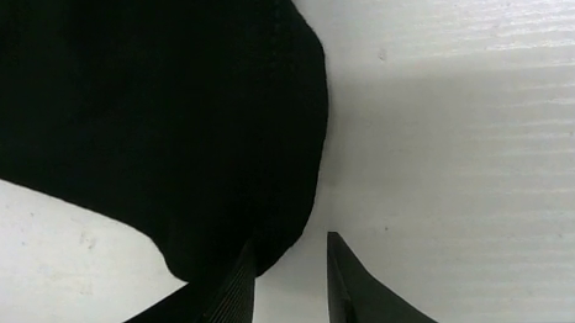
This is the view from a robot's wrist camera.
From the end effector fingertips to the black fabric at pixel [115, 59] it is 0.081 meters.
